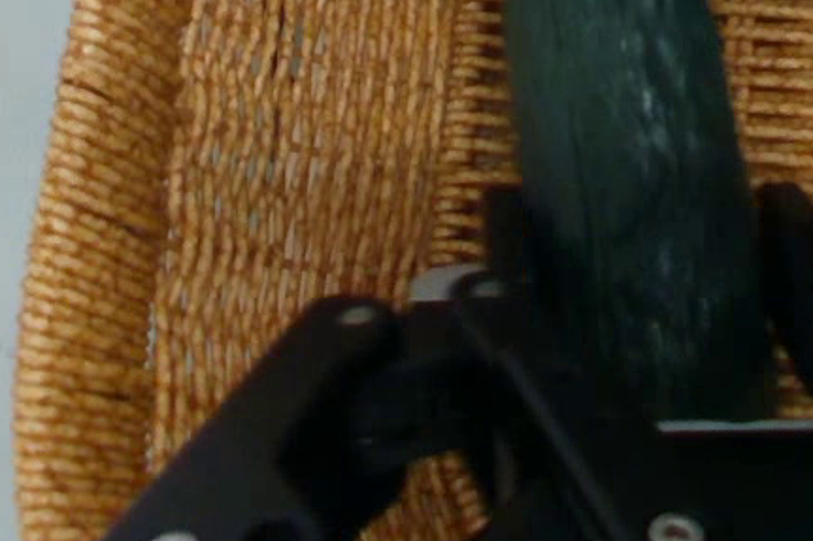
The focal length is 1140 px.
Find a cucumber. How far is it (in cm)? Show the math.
Location: (632, 163)
Endpoints: (509, 53), (714, 26)
Span in the image = √((714 − 509)² + (53 − 26)²) = 207 px
Actual span ≈ 3.2 cm
Distance from the camera = focal length × actual span ÷ span in the image = 1140 × 3.2 ÷ 207 = 17.6 cm
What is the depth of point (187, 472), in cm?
11.1
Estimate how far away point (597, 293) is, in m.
0.17
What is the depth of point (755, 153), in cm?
21.9
